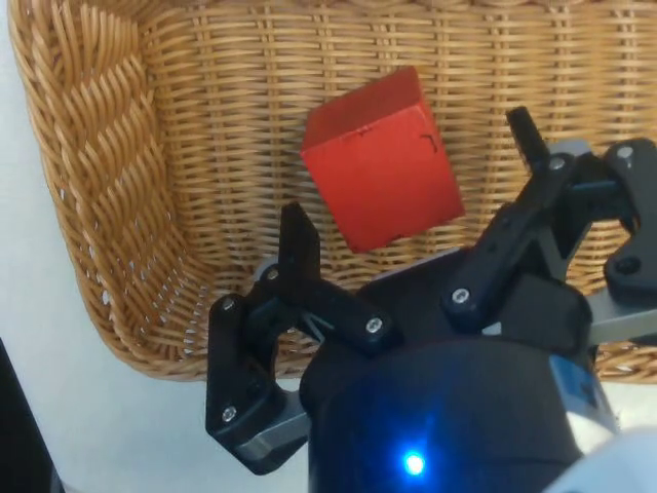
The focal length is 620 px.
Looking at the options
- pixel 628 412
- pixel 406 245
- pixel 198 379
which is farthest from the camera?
pixel 628 412

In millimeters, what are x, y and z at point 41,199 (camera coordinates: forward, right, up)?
(325, -149, 30)

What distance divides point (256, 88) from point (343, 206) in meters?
0.070

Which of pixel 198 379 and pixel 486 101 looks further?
pixel 198 379

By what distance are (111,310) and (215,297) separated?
0.056 m

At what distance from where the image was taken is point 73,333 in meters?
0.372

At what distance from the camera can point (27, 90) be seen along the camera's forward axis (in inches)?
8.95

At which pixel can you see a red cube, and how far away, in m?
(383,174), 0.238 m

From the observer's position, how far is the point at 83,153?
0.248 meters

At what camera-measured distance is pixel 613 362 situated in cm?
29.1

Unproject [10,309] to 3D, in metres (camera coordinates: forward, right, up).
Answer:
(0.365, -0.185, -0.030)

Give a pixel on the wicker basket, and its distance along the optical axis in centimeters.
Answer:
(98, 205), 26.0 centimeters

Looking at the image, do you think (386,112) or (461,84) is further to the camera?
(461,84)

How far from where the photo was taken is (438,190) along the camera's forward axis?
0.241 metres

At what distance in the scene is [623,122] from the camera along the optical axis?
27.8 cm

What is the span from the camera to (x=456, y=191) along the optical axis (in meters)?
0.241

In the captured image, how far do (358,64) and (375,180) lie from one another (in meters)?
0.060

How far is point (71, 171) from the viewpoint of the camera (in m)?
0.242

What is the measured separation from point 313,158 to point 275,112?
0.175ft
